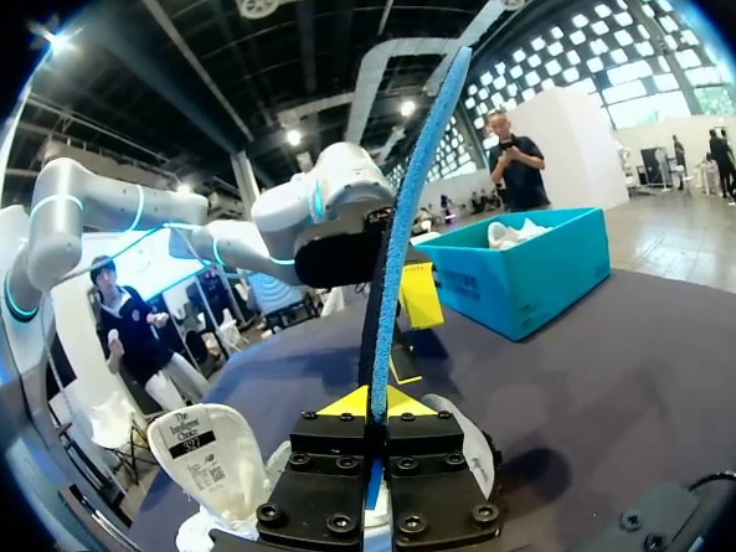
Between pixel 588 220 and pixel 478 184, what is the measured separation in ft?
23.292

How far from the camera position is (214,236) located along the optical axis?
0.481m

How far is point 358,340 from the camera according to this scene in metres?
0.557

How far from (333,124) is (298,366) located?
23.065 feet

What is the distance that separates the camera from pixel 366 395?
9.7cm

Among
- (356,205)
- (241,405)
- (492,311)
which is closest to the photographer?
(356,205)

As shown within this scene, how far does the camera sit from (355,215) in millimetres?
266

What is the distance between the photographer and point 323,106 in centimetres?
512.8

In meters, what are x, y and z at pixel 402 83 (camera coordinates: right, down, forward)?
(0.802, -4.844, 5.213)

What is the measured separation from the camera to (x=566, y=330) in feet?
0.958

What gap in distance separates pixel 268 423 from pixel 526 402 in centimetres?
37.0

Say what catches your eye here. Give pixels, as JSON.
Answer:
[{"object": "insole", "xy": [392, 235]}]

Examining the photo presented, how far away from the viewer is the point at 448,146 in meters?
6.813

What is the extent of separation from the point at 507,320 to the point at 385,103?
7211 millimetres

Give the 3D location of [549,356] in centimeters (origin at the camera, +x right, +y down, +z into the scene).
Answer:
(23.1, 10.0, 26.4)

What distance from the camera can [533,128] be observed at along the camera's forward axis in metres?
4.335

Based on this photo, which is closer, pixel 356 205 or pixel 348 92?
pixel 356 205

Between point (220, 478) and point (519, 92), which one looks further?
point (519, 92)
